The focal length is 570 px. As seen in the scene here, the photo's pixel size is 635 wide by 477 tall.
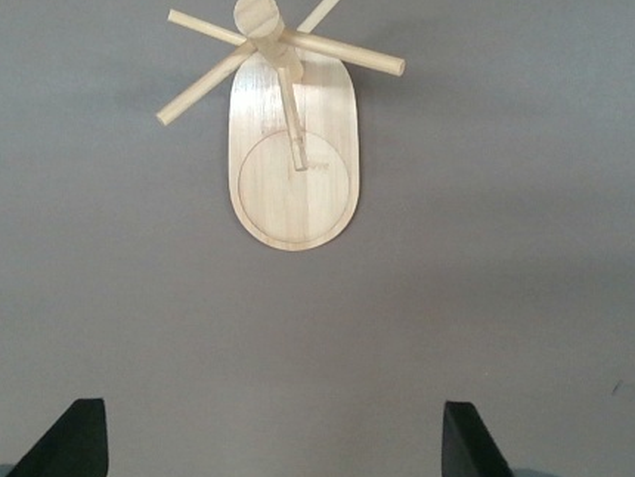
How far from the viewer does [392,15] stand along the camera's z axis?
580 mm

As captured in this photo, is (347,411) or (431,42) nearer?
(431,42)

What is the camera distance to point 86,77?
1.953 ft

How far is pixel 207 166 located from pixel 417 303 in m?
0.273

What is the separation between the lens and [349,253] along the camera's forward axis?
0.624 meters

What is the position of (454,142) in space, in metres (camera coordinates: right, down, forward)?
(0.144, -0.101, 0.602)

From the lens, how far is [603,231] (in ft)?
2.018

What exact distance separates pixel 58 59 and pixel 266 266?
12.26 inches

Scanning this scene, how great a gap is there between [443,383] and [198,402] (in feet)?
0.916

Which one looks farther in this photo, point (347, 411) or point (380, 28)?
point (347, 411)

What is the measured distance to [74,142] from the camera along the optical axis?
1.995 ft

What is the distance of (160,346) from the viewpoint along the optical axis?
0.648m

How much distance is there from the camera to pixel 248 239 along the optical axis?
24.58 inches

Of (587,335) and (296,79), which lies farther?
(587,335)

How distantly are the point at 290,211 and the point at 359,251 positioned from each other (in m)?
0.087

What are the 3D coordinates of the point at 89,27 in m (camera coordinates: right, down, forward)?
(-0.239, -0.221, 0.586)

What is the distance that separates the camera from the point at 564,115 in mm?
595
